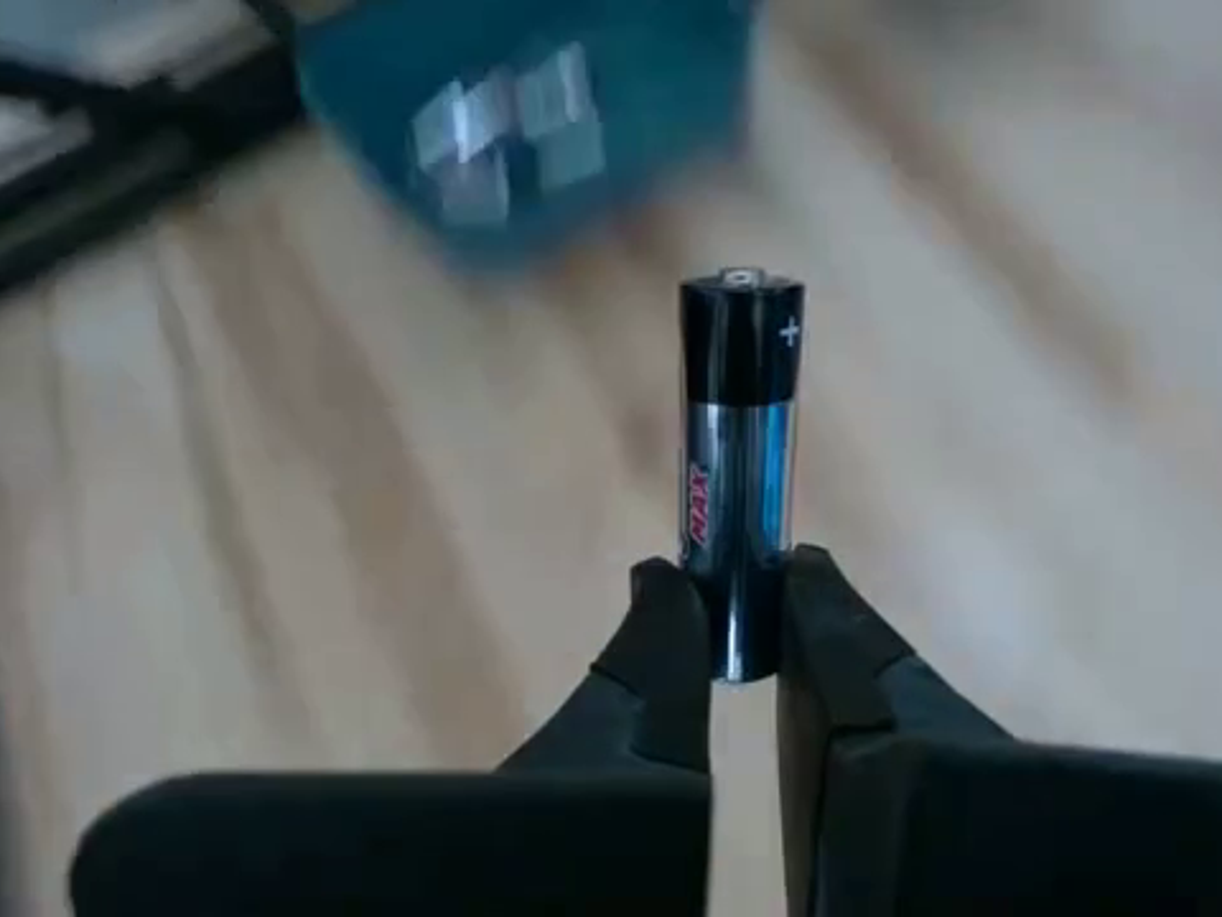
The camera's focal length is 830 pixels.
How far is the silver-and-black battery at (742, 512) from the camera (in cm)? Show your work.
Actual size ≈ 4.5 cm
Opposite edges: (742, 268), (742, 681)
Size in the image = 681 − 268 = 413 px
Distance = focal length × actual size ÷ size in the image = 830 × 4.5 ÷ 413 = 9.0 cm
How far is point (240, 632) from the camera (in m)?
0.371
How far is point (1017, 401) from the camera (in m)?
0.339
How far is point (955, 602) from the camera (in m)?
0.315
